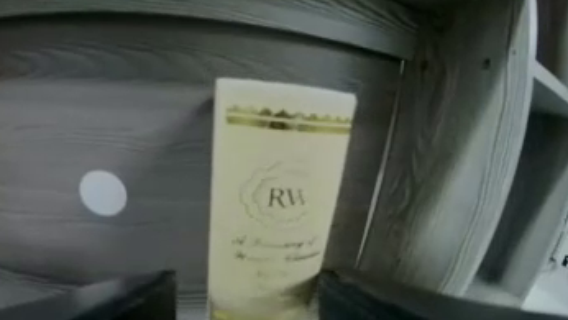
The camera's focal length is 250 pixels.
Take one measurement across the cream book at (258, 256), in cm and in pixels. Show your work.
Real size ~ 4.5 cm
Edge pixels: (207, 251), (322, 263)
Apparent size = sqrt((322 - 207)**2 + (263 - 251)**2) = 116 px
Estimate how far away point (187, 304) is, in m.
0.222
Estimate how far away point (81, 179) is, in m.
0.198
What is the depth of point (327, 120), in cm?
8.5
